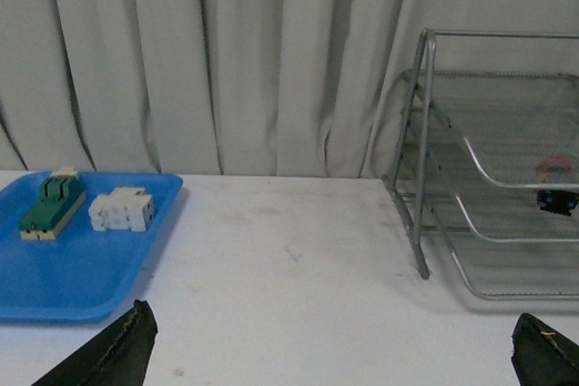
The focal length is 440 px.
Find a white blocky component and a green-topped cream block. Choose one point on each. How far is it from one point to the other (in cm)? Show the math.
White blocky component: pixel (122, 211), depth ≈ 58.5 cm
Green-topped cream block: pixel (52, 206), depth ≈ 59.8 cm
Offset across the image ≈ 10.1 cm
Depth offset = 59.8 - 58.5 = 1.3 cm
Straight-line distance = √(offset across the image² + depth offset²) = √(10.1² + 1.3²) = 10.2 cm
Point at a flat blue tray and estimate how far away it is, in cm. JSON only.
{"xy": [33, 249], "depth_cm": 57.3}
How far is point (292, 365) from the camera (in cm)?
42.0
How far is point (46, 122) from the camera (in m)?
0.699
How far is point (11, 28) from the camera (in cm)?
61.6
